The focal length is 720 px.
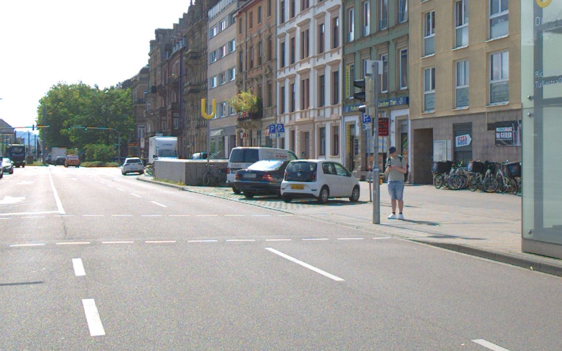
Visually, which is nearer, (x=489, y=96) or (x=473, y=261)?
(x=473, y=261)

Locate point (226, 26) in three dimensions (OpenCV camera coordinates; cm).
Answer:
(-586, -1532, 7762)

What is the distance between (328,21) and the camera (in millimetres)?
49817

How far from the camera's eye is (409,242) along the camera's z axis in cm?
1275

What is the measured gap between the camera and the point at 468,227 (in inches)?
634

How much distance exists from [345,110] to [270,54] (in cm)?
1815

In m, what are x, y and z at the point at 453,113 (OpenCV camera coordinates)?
(8.23, -2.81, 34.39)

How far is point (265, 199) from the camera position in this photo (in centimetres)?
2598

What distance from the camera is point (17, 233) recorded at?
13589mm

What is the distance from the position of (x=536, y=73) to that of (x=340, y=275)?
448 centimetres

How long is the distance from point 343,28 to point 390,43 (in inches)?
279

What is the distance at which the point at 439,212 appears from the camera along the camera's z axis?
20.9 metres

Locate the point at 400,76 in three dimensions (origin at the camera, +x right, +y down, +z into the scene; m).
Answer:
(6.68, -5.29, 40.38)

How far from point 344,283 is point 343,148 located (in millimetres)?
38972

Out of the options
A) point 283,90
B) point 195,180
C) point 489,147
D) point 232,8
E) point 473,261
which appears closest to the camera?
point 473,261

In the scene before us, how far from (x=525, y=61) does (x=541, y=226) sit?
246 cm

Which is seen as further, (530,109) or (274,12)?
(274,12)

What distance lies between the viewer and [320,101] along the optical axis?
171ft

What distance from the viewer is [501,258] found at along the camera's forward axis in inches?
428

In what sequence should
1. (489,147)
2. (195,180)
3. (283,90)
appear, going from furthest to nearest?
(283,90) > (195,180) > (489,147)

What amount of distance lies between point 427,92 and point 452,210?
53.5 feet

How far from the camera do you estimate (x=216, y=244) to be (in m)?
12.2

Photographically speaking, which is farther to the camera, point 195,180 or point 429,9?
point 195,180
